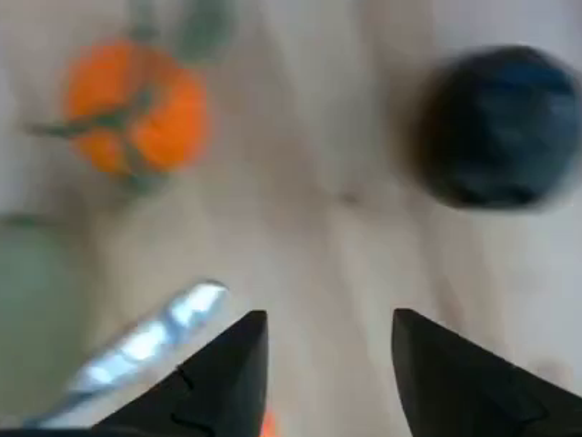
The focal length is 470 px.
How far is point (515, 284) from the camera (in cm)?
21.1
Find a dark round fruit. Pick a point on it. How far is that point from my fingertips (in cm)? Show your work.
Where the fingertips would meet: at (340, 333), depth ≈ 10.9 cm
Dark round fruit: at (506, 122), depth ≈ 13.9 cm
Ahead = object depth − fingertip depth = 13.9 − 10.9 = 3.0 cm
Right of the fingertips ≈ 5.3 cm
Down from the fingertips ≈ -5.8 cm
Distance = √(ahead² + right² + down²) = √(3.0² + 5.3² + (-5.8)²) = 8.4 cm
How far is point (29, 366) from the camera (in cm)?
14.7
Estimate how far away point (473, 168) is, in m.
0.145
